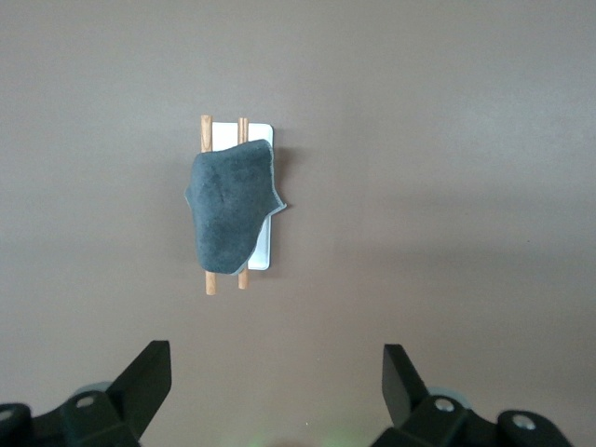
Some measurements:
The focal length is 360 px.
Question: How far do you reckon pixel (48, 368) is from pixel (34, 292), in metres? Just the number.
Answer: 0.153

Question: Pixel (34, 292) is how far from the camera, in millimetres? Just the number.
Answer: 661

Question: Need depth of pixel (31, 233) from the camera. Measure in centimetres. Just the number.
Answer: 64.0

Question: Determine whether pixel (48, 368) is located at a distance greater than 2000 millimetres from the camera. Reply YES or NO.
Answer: NO

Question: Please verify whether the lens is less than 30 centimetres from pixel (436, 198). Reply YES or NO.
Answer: NO

